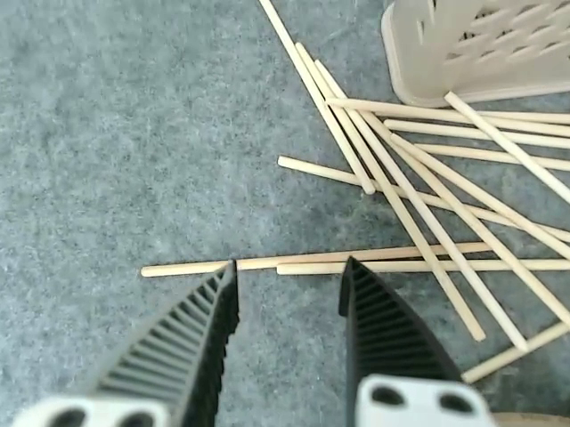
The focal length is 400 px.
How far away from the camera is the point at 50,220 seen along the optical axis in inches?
8.90

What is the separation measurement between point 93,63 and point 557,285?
0.915 ft

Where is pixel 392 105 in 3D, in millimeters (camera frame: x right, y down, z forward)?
(57, -59, 213)

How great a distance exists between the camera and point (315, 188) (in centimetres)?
21.7

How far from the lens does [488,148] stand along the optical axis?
0.214 m

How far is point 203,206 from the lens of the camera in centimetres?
22.1

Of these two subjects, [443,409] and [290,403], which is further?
[290,403]

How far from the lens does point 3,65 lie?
233 millimetres

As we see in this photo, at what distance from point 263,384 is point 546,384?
0.141 meters

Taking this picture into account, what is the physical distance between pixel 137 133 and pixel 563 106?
23.4cm

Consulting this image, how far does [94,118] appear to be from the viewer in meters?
0.231

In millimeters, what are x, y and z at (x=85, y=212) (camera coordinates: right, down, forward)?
(-112, -2, 225)

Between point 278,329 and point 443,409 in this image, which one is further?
point 278,329

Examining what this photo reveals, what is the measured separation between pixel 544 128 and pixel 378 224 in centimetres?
10.1

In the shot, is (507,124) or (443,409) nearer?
(443,409)

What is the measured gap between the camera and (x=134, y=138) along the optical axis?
0.752 ft

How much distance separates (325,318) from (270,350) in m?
0.033

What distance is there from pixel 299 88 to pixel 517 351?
17.6 centimetres

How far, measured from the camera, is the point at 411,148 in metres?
0.211

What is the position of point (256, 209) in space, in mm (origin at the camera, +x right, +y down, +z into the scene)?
(-15, -4, 219)

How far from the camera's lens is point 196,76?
9.00 inches
